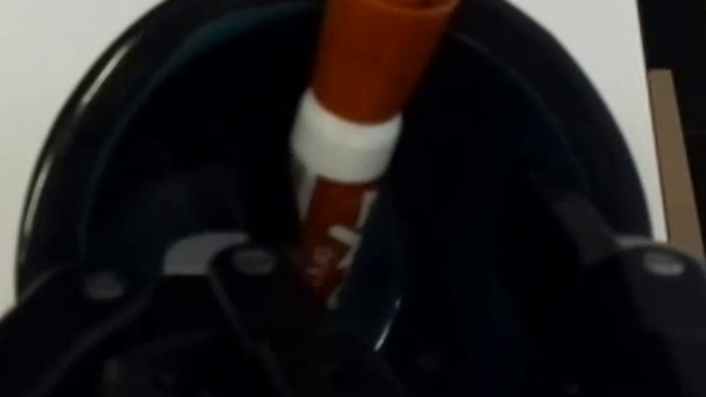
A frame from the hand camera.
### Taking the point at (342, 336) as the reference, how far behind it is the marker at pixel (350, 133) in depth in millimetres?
49 mm.

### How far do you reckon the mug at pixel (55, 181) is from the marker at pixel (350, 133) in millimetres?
45 mm.

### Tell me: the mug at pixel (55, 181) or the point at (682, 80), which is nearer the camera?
The mug at pixel (55, 181).

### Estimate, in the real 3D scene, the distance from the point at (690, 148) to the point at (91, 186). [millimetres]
1105 mm.

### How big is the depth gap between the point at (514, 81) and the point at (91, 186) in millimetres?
23 mm.

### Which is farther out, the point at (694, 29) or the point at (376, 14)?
The point at (694, 29).

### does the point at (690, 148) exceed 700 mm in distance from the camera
Yes.

